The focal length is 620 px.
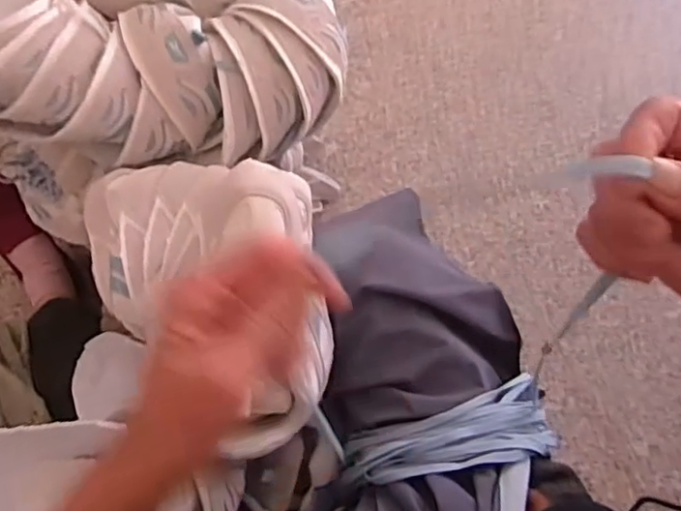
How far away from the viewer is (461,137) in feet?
3.81

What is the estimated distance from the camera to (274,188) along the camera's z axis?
0.52 meters

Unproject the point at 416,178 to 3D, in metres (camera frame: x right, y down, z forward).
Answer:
(0.140, -0.142, 1.137)

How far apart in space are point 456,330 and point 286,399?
0.18 metres

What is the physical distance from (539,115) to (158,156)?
774mm

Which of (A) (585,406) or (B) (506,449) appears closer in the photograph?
(B) (506,449)

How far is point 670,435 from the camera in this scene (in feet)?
3.18

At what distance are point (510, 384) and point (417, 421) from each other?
9.7 centimetres

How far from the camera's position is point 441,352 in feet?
1.82

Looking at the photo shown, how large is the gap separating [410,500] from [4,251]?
0.77m

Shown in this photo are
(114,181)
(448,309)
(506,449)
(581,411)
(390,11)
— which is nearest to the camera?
(506,449)

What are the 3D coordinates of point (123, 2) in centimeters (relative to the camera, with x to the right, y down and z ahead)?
(-24.6, -28.7, 69.9)

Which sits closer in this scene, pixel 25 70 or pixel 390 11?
pixel 25 70

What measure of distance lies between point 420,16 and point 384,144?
31.3 centimetres

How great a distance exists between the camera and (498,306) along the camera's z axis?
0.58 m

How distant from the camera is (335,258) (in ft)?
1.92

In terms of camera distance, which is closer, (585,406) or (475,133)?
(585,406)

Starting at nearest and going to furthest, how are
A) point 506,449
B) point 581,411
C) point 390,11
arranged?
point 506,449 < point 581,411 < point 390,11

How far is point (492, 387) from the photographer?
0.56m

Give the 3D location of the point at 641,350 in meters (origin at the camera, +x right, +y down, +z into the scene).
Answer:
(0.496, 0.157, 1.017)

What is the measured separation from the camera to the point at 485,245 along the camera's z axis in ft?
3.52

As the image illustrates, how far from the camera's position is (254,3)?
26.44 inches

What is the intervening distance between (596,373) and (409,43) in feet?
2.37
